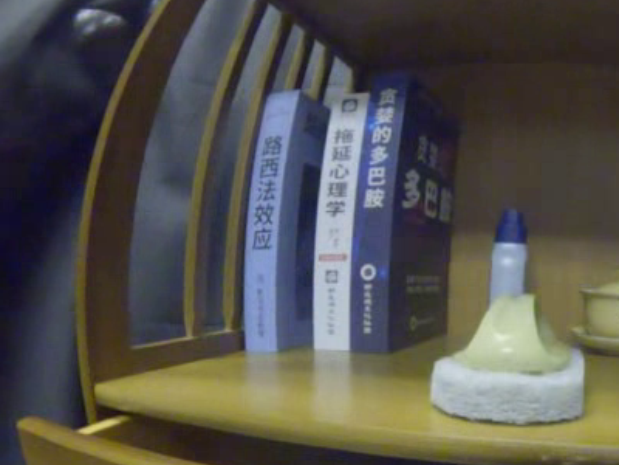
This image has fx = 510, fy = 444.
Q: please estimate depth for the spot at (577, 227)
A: About 0.474 meters.
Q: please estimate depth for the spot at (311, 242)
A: About 0.447 meters.
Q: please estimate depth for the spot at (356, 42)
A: About 0.553 meters.
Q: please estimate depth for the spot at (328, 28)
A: About 0.523 meters.
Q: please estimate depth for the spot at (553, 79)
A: About 0.516 meters.
